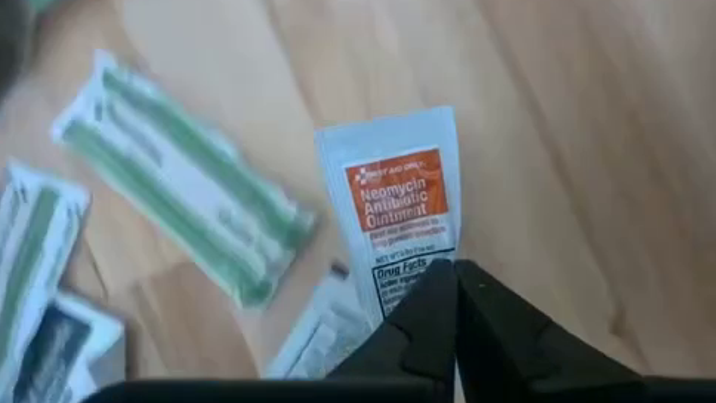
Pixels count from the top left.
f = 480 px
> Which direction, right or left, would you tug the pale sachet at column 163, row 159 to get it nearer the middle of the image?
right
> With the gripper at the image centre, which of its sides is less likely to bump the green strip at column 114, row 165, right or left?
right
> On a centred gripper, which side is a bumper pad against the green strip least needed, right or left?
right
